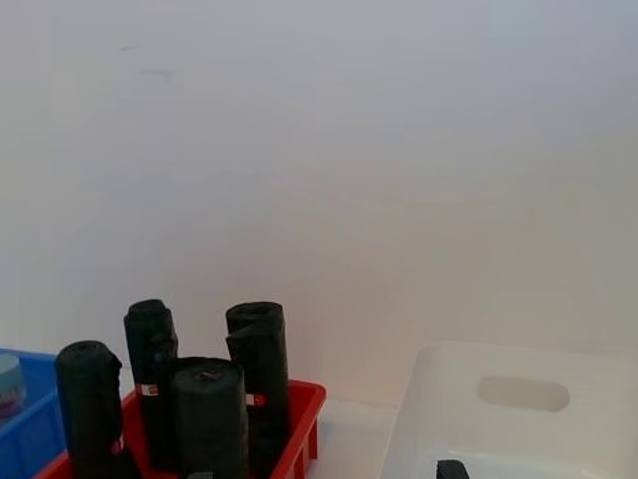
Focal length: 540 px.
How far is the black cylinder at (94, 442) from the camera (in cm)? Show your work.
Physical size ≈ 3.7 cm
Opposite edges: (68, 447), (122, 438)
Size in the image = √((122 - 68)² + (447 - 438)²) = 55 px
Depth = focal length · physical size / size in the image = 540 · 3.7 / 55 = 36.3 cm
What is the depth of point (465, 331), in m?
0.554
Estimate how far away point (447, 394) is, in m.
0.506
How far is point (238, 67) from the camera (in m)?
0.520
